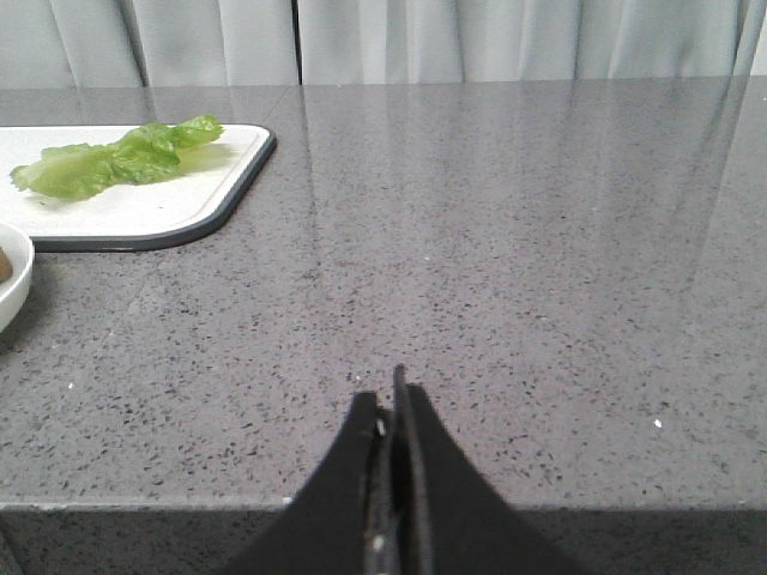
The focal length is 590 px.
How far are the gripper fingertips from the white cutting board seen at [156, 204]? Tell me briefly.
Something like 32.2cm.

I need to line up with the green ruffled lettuce seen at [115, 158]. How far sideways? Tell me briefly.
19.7cm left or so.

